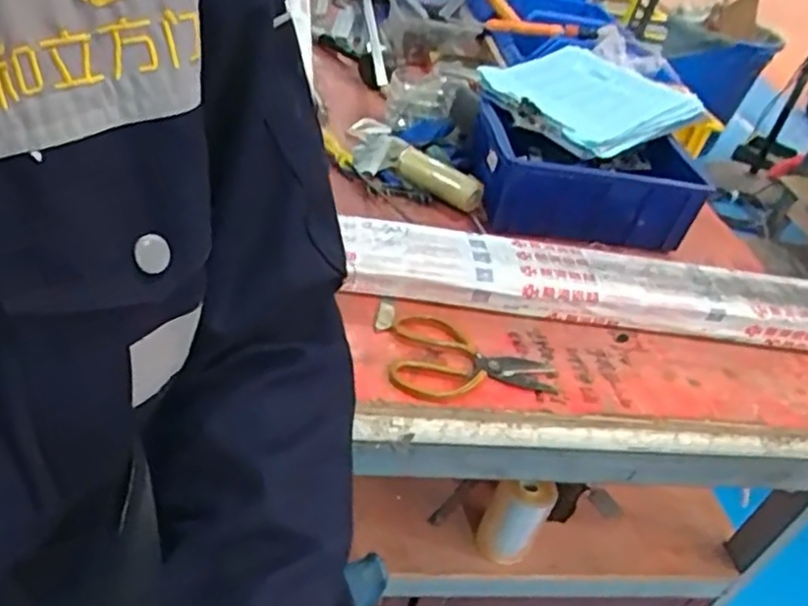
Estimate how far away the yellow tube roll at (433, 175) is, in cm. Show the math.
Edges: (397, 159), (481, 201)
Physical size ≈ 13.2 cm
Size in the image = √((481 − 397)² + (201 − 159)²) = 94 px
Focal length ≈ 700 px
Depth = focal length × physical size / size in the image = 700 × 13.2 / 94 = 98.3 cm
